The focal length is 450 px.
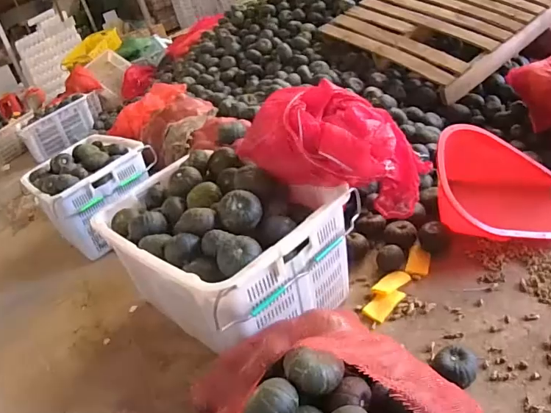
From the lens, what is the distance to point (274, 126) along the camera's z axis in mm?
1107

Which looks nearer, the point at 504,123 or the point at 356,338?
the point at 356,338

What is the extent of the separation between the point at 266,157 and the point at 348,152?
20.9cm

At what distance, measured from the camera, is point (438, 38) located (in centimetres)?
206.2

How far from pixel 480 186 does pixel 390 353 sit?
613mm

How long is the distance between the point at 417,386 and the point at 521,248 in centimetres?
65.5

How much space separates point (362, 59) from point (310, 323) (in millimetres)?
1619

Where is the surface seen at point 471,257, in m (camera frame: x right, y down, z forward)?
(0.575, 0.129, 1.231)

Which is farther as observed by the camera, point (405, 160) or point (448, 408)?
point (405, 160)

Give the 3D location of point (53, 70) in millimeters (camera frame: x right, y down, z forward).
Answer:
(-2220, -1503, 4160)

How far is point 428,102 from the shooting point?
183.5 centimetres

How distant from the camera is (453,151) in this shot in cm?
122.4

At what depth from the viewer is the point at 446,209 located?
4.177 ft

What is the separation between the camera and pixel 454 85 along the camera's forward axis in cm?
175.2

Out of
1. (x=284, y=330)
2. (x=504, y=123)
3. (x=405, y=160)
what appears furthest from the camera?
(x=504, y=123)

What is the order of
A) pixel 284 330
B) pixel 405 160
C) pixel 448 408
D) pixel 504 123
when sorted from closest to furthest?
1. pixel 448 408
2. pixel 284 330
3. pixel 405 160
4. pixel 504 123

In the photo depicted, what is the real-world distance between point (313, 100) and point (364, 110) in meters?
0.127

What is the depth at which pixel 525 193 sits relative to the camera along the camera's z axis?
1196mm

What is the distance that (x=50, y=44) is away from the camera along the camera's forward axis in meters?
4.236

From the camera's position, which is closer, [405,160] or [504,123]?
[405,160]

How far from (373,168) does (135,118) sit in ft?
4.560

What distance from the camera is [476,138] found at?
1.250 m

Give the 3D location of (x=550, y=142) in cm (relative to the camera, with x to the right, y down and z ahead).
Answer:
(101.3, -27.3, 143.5)
